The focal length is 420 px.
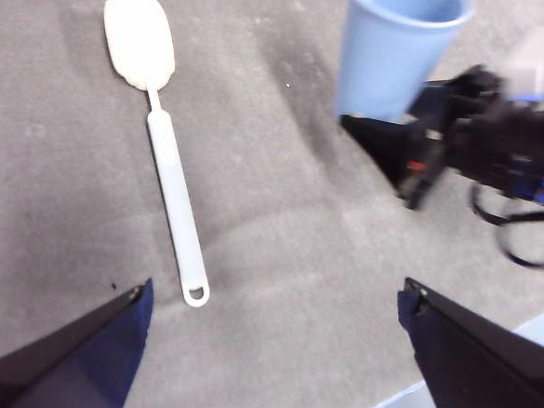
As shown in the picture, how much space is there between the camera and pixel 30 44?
0.37 metres

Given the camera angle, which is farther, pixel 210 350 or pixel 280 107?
pixel 280 107

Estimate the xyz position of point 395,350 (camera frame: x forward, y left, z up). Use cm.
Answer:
(36.5, -10.7, -12.7)

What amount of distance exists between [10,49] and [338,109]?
0.930 feet

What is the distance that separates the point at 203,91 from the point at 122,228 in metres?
0.17

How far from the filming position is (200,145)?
388 mm

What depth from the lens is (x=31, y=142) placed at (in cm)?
33.1

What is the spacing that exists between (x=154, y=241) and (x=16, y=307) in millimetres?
99

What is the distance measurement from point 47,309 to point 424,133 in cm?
29.4

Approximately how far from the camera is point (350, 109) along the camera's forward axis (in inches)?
14.25

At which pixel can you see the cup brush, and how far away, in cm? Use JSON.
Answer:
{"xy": [169, 179], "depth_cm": 34.0}

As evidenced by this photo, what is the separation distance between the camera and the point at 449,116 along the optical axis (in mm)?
329

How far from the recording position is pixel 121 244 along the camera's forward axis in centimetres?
31.9

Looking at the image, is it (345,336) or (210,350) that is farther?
(345,336)

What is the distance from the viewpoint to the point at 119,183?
0.34m

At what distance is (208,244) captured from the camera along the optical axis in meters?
0.34

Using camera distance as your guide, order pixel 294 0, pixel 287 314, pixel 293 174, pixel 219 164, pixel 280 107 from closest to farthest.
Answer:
pixel 287 314, pixel 219 164, pixel 293 174, pixel 280 107, pixel 294 0

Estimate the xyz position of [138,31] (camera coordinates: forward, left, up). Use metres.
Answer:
(0.360, 0.113, 0.145)
